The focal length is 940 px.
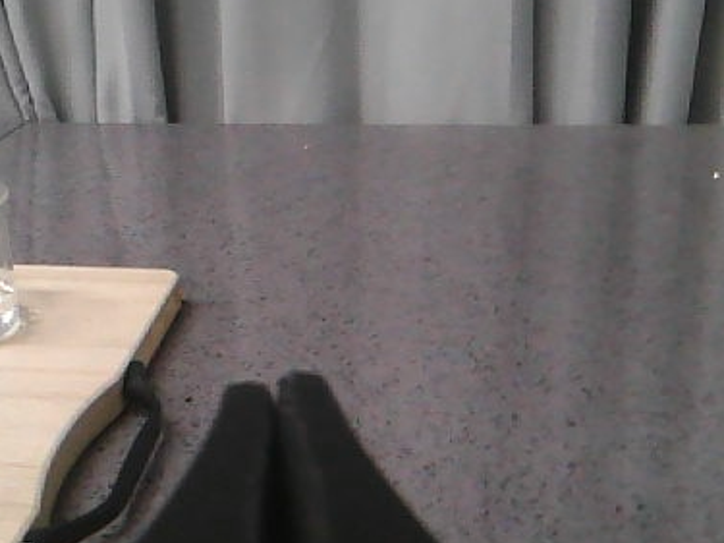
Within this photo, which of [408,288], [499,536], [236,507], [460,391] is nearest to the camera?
[236,507]

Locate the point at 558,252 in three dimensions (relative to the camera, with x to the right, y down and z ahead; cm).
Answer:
(10.4, -1.1, 51.6)

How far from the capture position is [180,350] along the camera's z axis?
41.4cm

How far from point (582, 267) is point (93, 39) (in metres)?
0.460

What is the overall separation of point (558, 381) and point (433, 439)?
68mm

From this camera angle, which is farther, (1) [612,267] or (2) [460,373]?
(1) [612,267]

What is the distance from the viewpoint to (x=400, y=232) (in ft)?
1.775

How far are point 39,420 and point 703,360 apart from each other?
10.52 inches

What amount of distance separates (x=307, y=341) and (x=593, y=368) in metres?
0.120

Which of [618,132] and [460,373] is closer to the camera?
[460,373]

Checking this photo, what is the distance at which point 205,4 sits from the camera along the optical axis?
73.5 centimetres

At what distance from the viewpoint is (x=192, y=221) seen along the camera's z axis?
0.556 meters

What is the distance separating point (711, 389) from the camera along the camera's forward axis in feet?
1.283

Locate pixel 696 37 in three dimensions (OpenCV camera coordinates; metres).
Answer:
(0.252, -0.178, 0.731)

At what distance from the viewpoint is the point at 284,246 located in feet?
1.715

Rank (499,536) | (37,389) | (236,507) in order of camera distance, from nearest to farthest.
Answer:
(236,507) → (499,536) → (37,389)

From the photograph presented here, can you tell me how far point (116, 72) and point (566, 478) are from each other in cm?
54.7

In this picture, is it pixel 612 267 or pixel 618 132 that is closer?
pixel 612 267

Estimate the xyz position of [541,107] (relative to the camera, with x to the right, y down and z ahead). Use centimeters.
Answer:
(14.2, -13.1, 75.7)

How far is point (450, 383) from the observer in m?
0.391

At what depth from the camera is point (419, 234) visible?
0.538 meters

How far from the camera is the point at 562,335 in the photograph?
0.431 m
